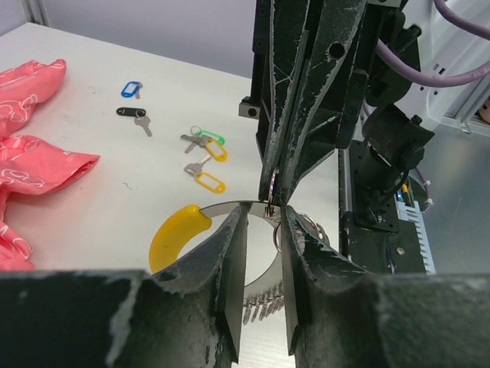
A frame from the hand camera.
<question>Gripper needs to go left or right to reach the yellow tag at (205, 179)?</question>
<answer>left</answer>
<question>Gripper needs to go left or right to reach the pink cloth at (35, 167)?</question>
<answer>left</answer>
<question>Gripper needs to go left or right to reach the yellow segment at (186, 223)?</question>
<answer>left</answer>
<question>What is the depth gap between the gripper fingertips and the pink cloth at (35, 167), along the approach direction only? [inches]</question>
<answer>around 6.6 in</answer>
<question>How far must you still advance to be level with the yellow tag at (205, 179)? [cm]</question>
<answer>around 21.6 cm</answer>
